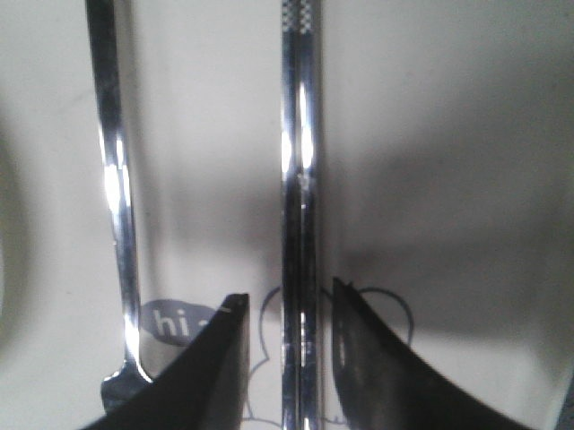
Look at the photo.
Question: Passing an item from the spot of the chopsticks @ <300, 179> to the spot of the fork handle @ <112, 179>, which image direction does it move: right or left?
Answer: Left

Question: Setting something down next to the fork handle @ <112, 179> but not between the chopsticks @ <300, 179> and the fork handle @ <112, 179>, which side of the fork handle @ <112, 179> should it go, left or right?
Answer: Left

